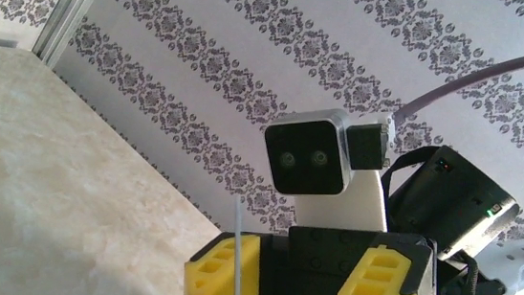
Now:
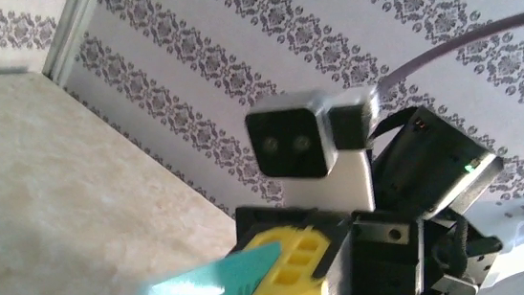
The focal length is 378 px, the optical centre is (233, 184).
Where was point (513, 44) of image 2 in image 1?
[510, 84]
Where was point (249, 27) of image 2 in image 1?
[256, 34]
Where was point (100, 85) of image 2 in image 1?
[92, 73]
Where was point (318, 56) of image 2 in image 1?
[323, 71]
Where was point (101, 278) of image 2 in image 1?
[78, 269]
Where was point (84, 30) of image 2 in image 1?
[83, 14]
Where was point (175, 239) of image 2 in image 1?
[158, 240]
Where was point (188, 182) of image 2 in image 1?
[174, 184]
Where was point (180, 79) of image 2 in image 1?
[178, 78]
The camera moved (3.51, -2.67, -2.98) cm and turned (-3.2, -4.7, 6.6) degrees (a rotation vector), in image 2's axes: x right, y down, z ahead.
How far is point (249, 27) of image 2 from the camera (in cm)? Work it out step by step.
Match in image 1: (256, 34)
Lens distortion: small
Corrected for the turn = (256, 34) rotated by (3.2, 4.7, -6.6) degrees = (269, 4)
Disparity in y = 4 - 27 = -23 px
Pixels from centre = 4 - 184 = -180 px
Depth = (focal length * move down - pixels from centre * move ahead) / disparity = (378 * (-2.67) - (-180) * (-2.98)) / (-23) = (-1009.26 - 536.4) / (-23) = -1545.66 / (-23) = 67.2 cm
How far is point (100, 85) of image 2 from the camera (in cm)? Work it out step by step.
Match in image 1: (92, 73)
Lens distortion: small
Corrected for the turn = (92, 73) rotated by (3.2, 4.7, -6.6) degrees = (112, 68)
Disparity in y = 68 - 85 = -17 px
Pixels from centre = 68 - 184 = -116 px
Depth = (focal length * move down - pixels from centre * move ahead) / disparity = (378 * (-2.67) - (-116) * (-2.98)) / (-17) = (-1009.26 - 345.68) / (-17) = -1354.94 / (-17) = 79.7 cm
